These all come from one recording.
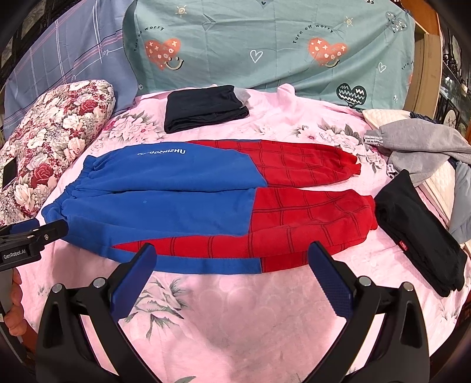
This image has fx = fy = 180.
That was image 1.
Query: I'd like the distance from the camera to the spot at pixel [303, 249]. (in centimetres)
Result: 19.3 centimeters
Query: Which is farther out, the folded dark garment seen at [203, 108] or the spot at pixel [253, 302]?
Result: the folded dark garment seen at [203, 108]
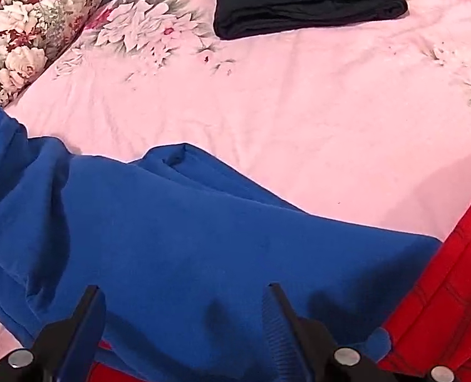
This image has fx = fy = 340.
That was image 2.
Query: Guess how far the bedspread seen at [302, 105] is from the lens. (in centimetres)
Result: 29.3 centimeters
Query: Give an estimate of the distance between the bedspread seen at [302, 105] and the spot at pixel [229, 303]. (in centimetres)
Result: 19.0 centimeters
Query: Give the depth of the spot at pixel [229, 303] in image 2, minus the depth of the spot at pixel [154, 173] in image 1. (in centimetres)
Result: -13.3 centimeters
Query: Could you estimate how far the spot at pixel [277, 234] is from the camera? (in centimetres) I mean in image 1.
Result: 20.8 centimeters
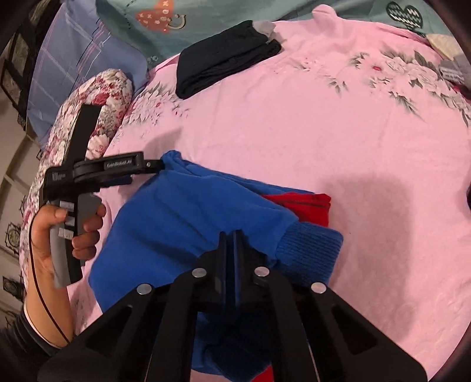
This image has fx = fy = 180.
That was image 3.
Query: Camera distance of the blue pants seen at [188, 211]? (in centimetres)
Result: 15.8 centimeters
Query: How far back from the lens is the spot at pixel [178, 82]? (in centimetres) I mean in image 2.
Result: 35.0 centimeters
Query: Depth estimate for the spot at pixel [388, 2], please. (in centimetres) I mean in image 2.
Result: 31.2 centimeters
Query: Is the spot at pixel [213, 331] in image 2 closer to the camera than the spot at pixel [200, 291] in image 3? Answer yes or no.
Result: no
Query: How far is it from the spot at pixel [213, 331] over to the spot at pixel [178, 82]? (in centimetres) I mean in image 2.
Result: 26.7 centimeters
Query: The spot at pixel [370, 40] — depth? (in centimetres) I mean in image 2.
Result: 32.4 centimeters
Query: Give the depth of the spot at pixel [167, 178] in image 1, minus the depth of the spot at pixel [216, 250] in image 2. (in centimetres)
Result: 10.4 centimeters
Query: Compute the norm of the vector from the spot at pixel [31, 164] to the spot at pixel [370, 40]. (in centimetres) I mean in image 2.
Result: 35.2 centimeters
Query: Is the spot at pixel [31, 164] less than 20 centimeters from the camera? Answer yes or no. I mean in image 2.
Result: no
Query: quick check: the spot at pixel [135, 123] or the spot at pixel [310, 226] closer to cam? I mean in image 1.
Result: the spot at pixel [310, 226]
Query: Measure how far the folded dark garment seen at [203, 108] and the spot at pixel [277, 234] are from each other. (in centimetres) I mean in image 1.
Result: 37.2 centimeters
